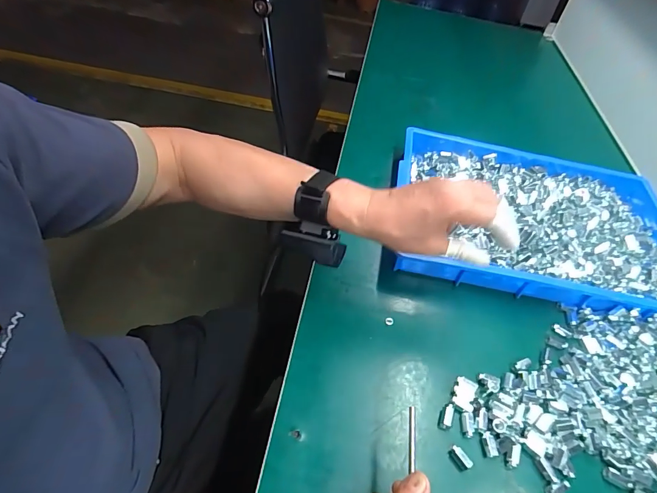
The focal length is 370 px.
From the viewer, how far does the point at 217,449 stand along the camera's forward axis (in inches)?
19.19

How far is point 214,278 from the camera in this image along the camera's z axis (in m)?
1.334

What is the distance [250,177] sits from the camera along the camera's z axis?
1.262 ft

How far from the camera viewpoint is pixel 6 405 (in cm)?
25.3

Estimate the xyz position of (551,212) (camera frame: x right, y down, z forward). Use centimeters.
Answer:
(32.9, -5.0, 51.9)

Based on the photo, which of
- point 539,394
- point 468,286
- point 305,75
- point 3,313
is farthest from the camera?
point 305,75

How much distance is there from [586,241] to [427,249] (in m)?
0.304

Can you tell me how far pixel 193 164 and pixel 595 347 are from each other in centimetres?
50.4

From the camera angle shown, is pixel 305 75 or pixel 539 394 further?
pixel 305 75

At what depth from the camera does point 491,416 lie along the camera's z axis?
1.171ft

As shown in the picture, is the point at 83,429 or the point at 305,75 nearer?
the point at 83,429

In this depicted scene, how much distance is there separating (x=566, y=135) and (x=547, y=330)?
2.095ft

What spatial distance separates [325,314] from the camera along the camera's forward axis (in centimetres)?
42.3

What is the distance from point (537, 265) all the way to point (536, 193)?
12.0cm

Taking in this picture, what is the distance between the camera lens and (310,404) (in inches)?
14.46

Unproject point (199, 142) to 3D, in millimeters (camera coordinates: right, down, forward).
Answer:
(-135, -109, 400)

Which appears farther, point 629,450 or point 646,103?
point 646,103

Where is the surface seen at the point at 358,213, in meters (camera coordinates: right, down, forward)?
(0.030, -0.032, 0.356)

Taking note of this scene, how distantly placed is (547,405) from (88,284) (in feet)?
4.812

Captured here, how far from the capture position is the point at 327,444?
1.134ft

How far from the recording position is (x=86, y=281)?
1372 mm

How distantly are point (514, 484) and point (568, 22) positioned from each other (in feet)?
4.110

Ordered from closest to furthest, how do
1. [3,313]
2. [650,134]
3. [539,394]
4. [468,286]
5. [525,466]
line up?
[3,313] < [525,466] < [539,394] < [468,286] < [650,134]
